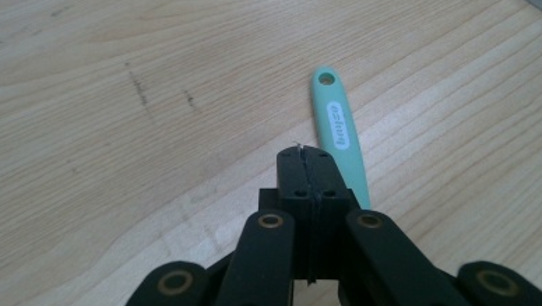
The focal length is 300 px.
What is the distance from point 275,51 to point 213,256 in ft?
0.36

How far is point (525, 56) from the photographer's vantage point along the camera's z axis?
163 millimetres

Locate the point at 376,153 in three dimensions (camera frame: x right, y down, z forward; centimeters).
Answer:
(5.0, 0.0, 14.4)

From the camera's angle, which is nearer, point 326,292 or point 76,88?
point 326,292

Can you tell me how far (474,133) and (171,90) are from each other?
0.503 feet

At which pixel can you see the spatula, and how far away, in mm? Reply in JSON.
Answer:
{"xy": [341, 139], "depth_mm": 135}

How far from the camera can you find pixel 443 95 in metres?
0.15

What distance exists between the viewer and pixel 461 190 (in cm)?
13.7

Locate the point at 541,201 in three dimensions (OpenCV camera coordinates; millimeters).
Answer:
(122, 22, 135)

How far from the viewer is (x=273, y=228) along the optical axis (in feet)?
0.23

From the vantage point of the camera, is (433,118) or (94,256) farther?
(433,118)

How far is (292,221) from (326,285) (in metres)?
0.06

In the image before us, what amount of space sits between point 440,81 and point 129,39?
0.17 meters

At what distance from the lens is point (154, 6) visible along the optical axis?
0.580 ft

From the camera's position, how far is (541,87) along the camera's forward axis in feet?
0.51

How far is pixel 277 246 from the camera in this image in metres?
0.06

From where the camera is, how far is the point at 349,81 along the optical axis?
0.16 m
